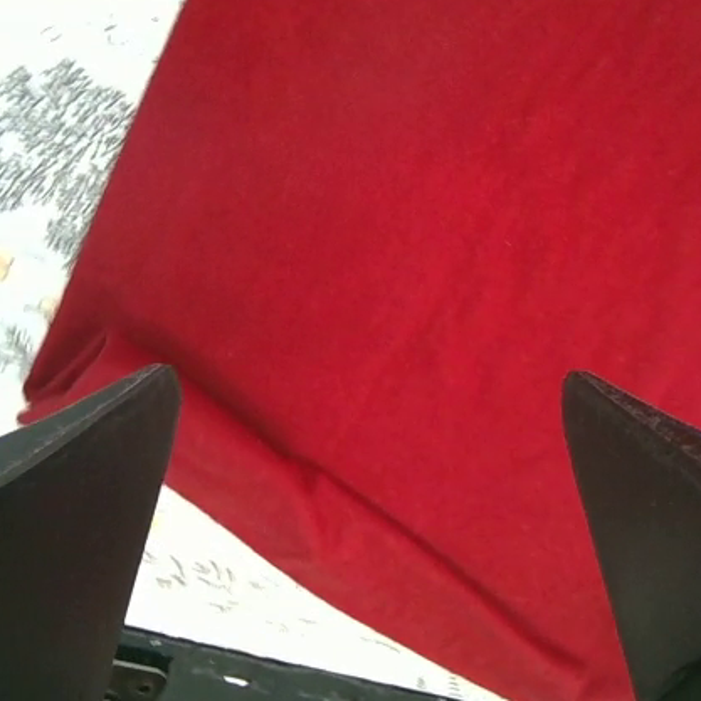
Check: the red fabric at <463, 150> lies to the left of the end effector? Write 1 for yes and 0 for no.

0

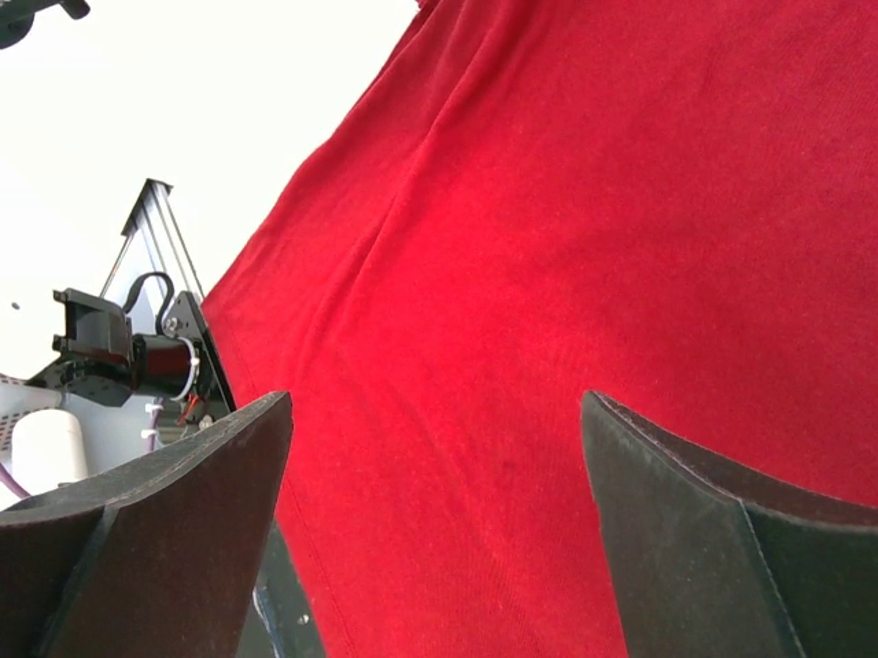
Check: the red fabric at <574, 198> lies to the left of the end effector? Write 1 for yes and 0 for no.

0

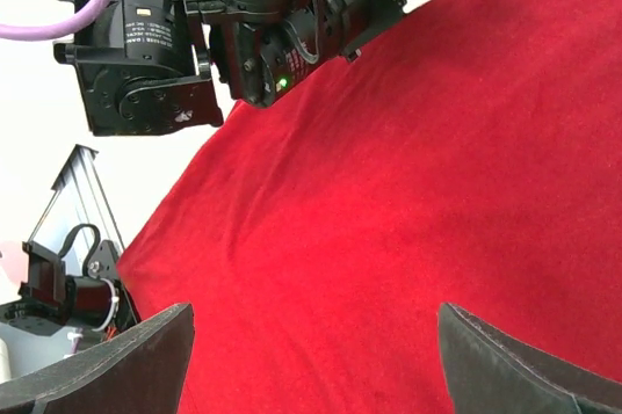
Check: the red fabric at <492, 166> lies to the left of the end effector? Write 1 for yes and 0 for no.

0

